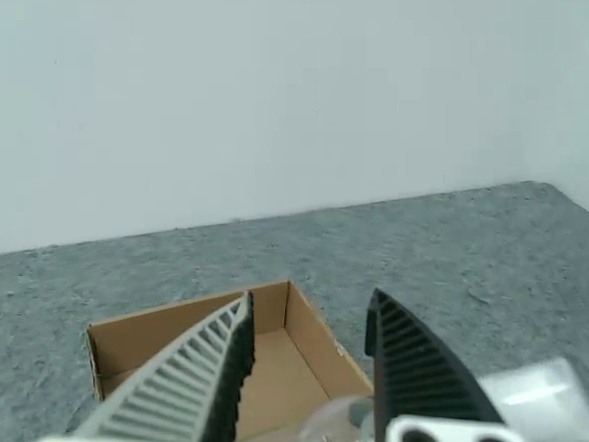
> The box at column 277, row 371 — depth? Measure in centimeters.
Around 44 cm.
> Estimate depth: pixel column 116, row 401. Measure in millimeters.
Depth: 85 mm.
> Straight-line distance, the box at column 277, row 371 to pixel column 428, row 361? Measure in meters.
Approximately 0.38 m.
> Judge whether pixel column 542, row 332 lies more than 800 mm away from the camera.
nope
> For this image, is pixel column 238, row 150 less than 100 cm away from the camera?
yep
